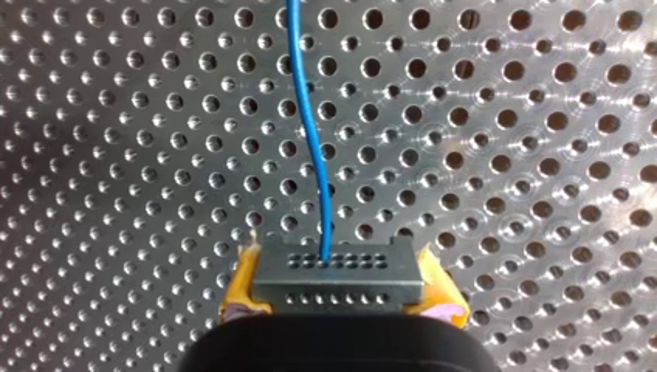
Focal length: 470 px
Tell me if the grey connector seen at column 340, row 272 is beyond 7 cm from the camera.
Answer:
Yes.
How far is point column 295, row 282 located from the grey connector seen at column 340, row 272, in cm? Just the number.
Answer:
1.2
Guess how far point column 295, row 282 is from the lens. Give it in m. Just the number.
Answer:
0.113
